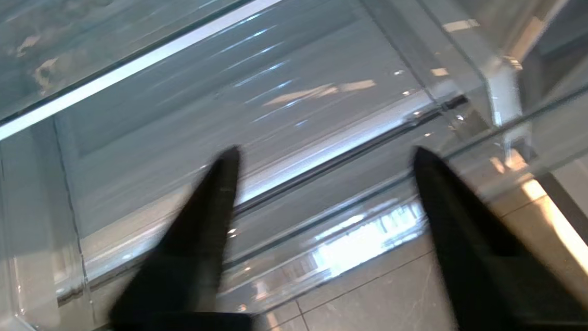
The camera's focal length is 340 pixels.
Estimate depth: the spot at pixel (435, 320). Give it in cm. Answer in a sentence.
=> The camera is separated from the spot at pixel (435, 320) by 102.9 cm.
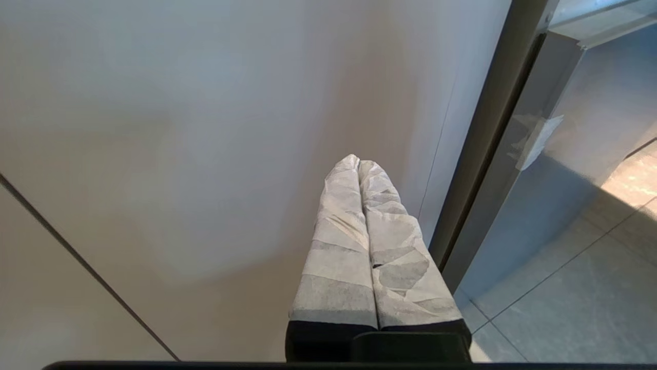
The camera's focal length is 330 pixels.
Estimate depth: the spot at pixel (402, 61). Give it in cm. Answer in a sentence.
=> The camera is separated from the spot at pixel (402, 61) by 37.2 cm.
